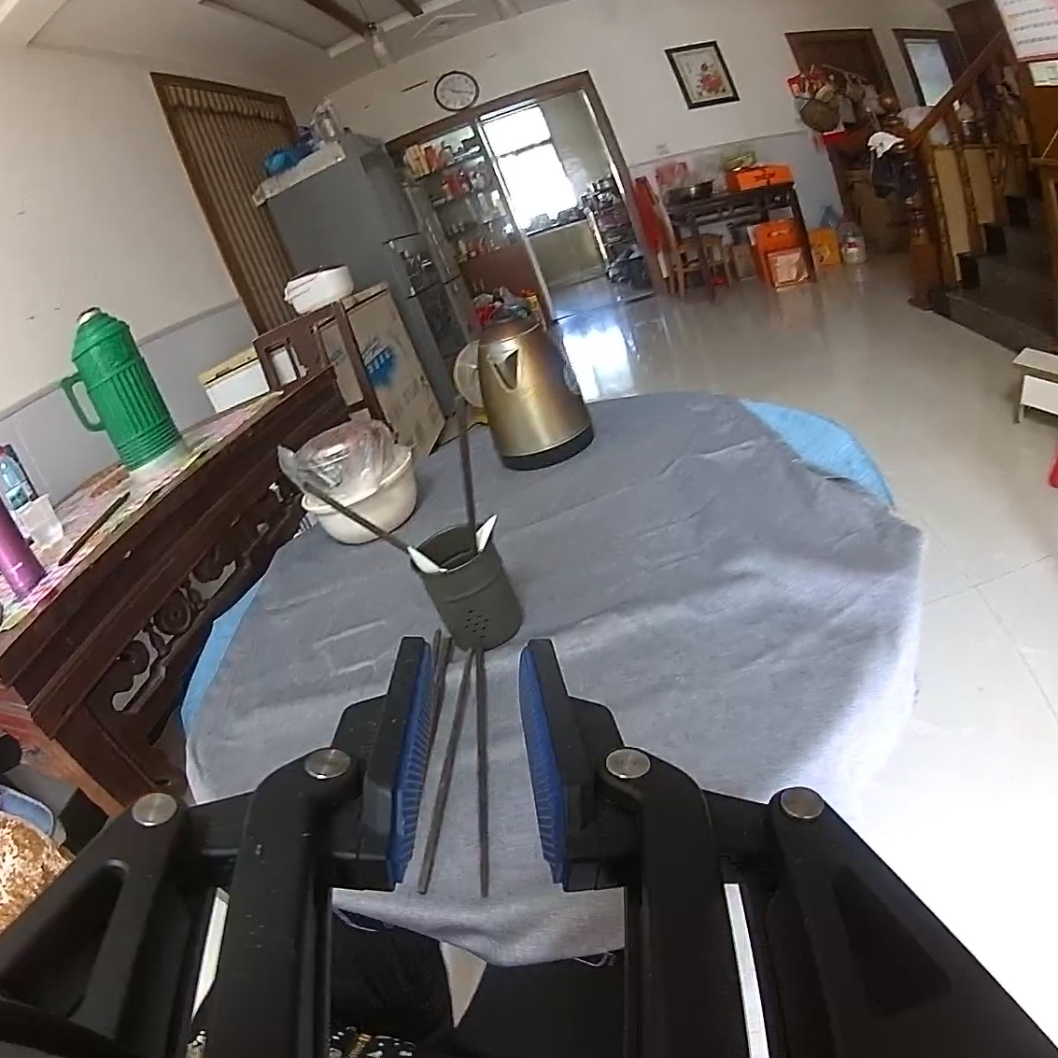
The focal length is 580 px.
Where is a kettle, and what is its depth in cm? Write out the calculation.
Position in the image: (514, 373)
Edge pixels: (484, 328), (563, 460)
Apparent span = √((563 - 484)² + (460 - 328)²) = 154 px
Actual span ≈ 22.6 cm
Depth = focal length · actual span / apparent span = 580 · 22.6 / 154 = 85.1 cm
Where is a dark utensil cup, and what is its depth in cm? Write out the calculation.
Position in the image: (472, 596)
Edge pixels: (442, 530), (502, 643)
Apparent span = √((502 - 442)² + (643 - 530)²) = 128 px
Actual span ≈ 12.4 cm
Depth = focal length · actual span / apparent span = 580 · 12.4 / 128 = 56.2 cm
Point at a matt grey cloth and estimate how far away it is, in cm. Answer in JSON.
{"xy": [717, 592], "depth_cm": 47.6}
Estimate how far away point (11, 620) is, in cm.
54.0
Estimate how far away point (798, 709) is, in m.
0.342
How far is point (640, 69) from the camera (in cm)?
350.9
